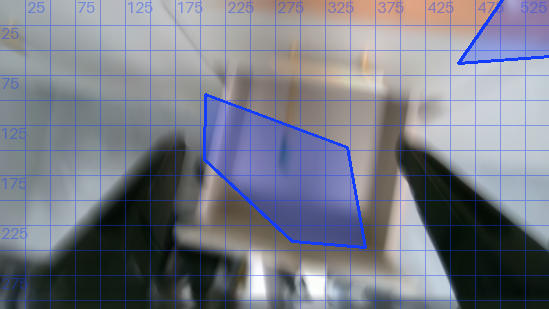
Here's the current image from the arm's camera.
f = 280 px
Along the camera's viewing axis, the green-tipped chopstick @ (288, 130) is 25.8in out.
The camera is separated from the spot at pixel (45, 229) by 43.4in.
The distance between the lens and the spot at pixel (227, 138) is 21.8in.
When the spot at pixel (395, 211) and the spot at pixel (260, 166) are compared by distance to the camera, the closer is the spot at pixel (395, 211).
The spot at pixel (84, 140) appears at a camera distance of 43.3in.
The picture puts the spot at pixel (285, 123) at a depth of 26.0in.
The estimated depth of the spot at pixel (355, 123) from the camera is 25.2in.
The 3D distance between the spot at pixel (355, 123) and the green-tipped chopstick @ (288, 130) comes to 6.1in.
